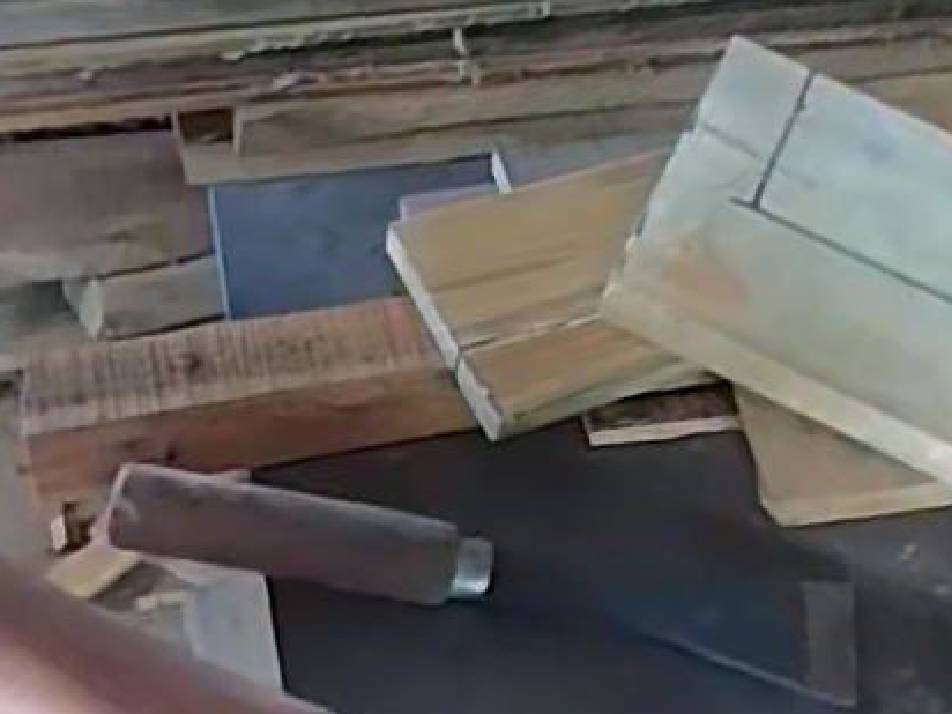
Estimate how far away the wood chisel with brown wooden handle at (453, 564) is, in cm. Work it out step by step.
Edge pixels: (117, 474), (856, 631)
Actual size ~ 26.5 cm
Size in pixels = sqrt((856 - 117)**2 + (631 - 474)**2) = 755 px
Focal length ~ 1330 px
Distance = focal length * actual size / size in pixels = 1330 * 26.5 / 755 = 46.7 cm
